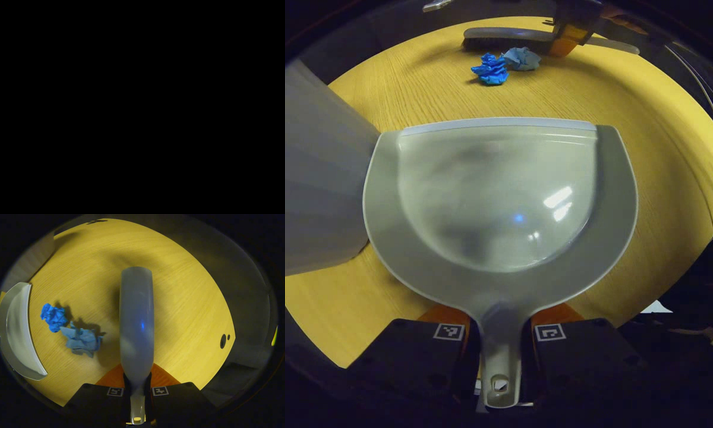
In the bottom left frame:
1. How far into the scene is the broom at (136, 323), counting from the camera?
approx. 3.2 in
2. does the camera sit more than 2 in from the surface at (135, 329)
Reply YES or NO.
YES
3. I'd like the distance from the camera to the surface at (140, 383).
approx. 3.2 in
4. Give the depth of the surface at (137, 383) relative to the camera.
approx. 3.2 in
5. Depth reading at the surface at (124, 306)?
approx. 3.2 in
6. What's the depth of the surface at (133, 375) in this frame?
approx. 3.2 in
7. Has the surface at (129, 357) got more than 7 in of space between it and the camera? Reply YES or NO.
NO
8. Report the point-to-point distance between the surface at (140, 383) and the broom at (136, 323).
approx. 2.8 in
